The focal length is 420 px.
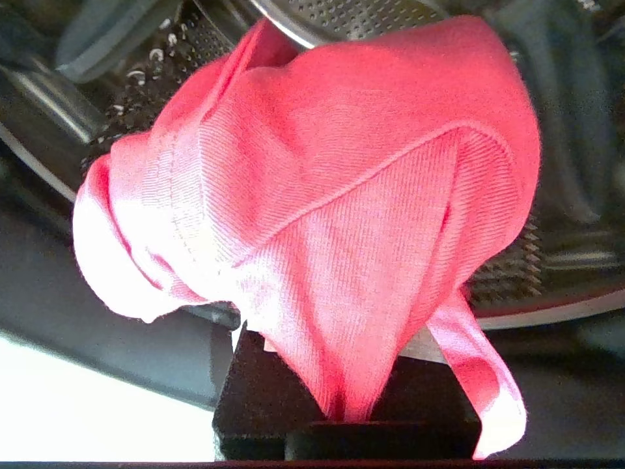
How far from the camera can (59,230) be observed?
28.9 cm

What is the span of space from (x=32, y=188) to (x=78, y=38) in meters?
0.166

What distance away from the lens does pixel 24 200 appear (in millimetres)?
271

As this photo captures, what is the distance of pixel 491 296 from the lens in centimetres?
31.8

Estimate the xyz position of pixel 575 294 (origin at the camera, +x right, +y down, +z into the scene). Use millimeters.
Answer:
(163, 37, 269)

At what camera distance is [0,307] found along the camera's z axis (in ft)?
0.826

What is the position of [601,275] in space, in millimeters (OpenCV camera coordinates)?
(175, 25, 263)

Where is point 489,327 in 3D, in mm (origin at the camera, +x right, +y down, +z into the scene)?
(123, 65, 300)

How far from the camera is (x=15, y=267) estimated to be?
26.2 centimetres

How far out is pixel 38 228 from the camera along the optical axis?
0.277 meters

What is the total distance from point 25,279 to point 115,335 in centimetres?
7.4

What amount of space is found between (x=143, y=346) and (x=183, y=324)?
3.5 cm

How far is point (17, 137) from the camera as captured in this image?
10.60 inches

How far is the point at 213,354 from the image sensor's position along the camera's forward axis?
33.8 centimetres

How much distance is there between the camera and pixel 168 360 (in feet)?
1.053
